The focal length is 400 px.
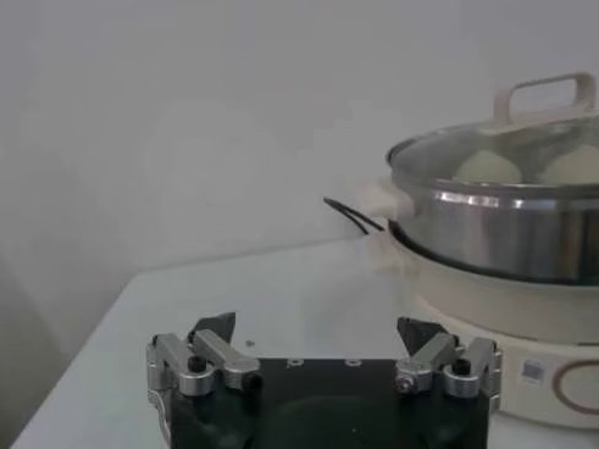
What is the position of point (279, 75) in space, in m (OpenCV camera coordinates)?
(-0.033, -0.250, 0.672)

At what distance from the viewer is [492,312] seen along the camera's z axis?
12.98 inches

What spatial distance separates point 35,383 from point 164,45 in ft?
2.488

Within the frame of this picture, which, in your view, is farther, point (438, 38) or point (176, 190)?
point (176, 190)

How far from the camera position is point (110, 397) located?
455 millimetres

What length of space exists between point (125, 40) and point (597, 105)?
819 mm

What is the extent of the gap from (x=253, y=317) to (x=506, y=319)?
13.65 inches

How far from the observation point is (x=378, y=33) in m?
0.658

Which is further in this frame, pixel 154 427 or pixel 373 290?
pixel 373 290

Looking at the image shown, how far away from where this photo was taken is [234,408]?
0.138 m

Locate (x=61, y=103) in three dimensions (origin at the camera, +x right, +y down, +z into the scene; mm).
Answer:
(-401, -204, 670)

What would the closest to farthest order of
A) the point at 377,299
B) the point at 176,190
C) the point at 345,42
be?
1. the point at 377,299
2. the point at 345,42
3. the point at 176,190

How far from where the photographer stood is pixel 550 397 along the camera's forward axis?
32.7cm

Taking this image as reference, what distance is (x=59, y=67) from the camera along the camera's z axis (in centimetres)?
65.0

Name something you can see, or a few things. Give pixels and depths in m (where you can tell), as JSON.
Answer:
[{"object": "steel basket", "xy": [538, 233], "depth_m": 0.283}, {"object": "glass", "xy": [587, 140]}, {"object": "handle", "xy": [544, 99], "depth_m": 0.707}]

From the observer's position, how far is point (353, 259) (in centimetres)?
69.7

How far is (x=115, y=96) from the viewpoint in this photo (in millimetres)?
670

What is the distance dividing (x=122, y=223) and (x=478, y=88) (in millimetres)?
686
